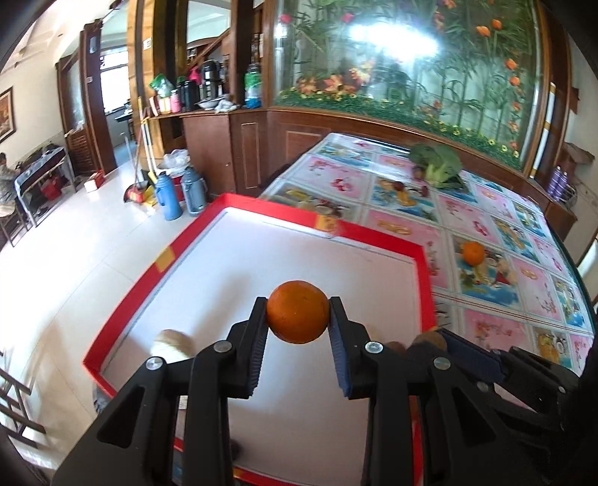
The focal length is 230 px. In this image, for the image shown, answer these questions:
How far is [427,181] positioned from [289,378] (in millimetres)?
491

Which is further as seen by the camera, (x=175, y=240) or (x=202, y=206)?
(x=202, y=206)

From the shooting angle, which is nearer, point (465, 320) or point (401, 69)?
point (465, 320)

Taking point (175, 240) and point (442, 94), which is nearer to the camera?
point (175, 240)

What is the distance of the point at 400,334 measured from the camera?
0.187 metres

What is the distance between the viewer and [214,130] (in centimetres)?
130.1

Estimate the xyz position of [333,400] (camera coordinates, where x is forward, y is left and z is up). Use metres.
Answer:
(0.141, -0.027, -0.114)

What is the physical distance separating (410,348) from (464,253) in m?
0.246

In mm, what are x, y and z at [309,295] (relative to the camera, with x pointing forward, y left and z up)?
(107, -6, -23)

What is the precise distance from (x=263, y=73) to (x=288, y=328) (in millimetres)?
1508

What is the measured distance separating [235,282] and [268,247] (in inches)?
2.36

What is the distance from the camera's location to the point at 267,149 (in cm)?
146.1

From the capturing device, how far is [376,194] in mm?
392

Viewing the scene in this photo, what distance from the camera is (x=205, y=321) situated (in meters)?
0.182

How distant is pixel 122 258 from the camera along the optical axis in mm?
1244

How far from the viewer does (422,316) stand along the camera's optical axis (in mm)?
193

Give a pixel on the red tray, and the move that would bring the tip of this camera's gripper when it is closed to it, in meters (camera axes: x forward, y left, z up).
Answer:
[419, 249], offset (0.118, -0.147, 0.031)

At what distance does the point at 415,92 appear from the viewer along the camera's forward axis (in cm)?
98.6
